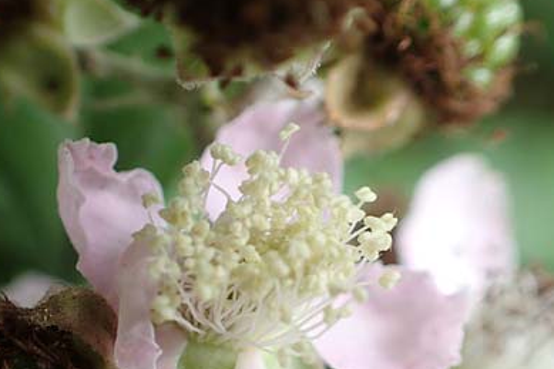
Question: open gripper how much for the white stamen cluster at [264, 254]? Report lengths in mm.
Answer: Around 13mm

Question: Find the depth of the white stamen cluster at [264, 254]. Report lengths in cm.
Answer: Around 10.5cm

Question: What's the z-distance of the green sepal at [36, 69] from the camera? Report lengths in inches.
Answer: Around 4.6in

